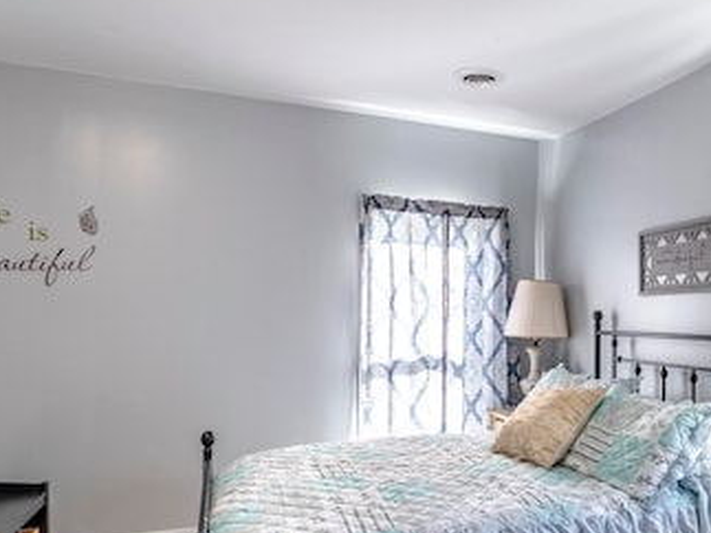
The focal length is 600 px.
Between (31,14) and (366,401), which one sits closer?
(31,14)

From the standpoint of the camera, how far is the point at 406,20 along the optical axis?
8.73 ft

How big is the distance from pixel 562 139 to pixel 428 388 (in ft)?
6.45

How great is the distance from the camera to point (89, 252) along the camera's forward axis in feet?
12.0

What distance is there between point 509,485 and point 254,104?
2734mm

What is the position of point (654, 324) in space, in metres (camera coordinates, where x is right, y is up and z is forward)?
(1.63, -0.32, 3.02)

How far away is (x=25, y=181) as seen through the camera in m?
3.62

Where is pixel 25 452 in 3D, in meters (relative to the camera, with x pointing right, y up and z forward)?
(-1.66, -0.98, 3.54)

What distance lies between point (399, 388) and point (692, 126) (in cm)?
230

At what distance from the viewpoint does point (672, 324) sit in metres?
2.88

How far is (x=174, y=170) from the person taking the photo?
3.76m

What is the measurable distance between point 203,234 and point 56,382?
1.08 metres

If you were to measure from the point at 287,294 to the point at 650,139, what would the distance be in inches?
91.1

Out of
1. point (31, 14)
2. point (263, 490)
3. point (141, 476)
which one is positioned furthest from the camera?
point (141, 476)

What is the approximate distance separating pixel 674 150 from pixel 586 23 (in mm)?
917

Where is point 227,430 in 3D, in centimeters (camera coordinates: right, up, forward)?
(-70, -97, 371)

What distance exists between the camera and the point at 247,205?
150 inches

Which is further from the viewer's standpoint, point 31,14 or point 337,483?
point 31,14

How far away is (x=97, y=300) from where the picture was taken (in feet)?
12.0

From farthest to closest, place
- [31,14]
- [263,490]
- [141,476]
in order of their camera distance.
[141,476]
[31,14]
[263,490]

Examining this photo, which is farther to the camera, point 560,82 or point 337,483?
point 560,82

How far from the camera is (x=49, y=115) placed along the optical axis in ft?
12.0

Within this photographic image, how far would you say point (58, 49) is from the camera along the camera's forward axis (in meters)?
3.38
